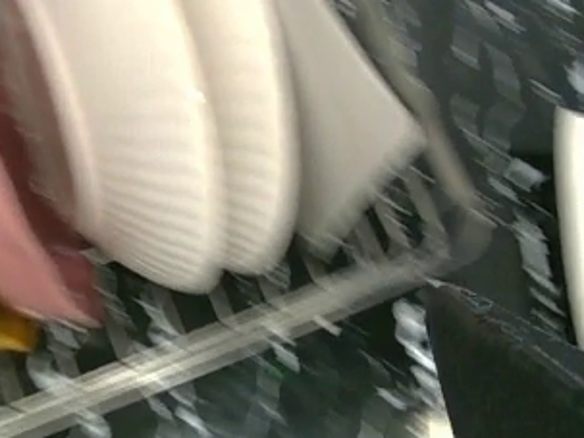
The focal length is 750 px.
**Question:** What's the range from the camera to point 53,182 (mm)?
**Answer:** About 339 mm.

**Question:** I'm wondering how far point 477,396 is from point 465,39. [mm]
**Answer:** About 476 mm.

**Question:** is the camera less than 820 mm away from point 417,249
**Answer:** Yes.

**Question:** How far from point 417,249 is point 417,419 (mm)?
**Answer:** About 106 mm.

